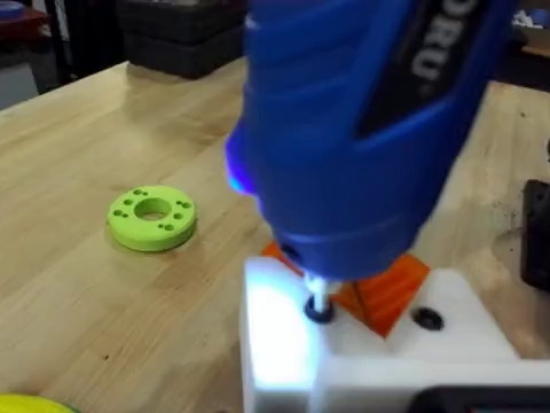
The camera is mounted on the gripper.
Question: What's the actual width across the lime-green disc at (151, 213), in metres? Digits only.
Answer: 0.088

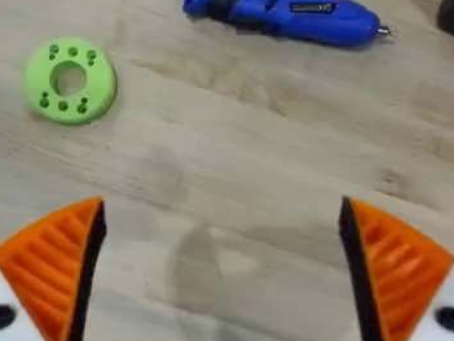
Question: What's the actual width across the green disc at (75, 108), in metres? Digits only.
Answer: 0.091

